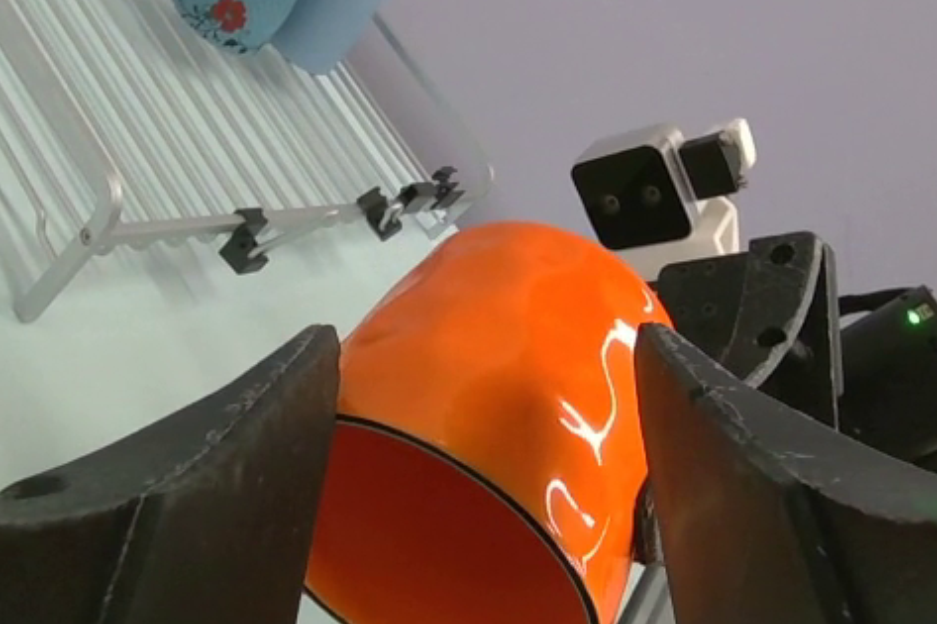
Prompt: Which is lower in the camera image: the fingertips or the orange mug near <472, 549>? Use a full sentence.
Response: The orange mug near <472, 549> is lower in the camera image.

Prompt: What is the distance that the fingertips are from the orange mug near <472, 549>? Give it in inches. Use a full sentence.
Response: The orange mug near <472, 549> is located 3 inches from the end effector's fingertips.

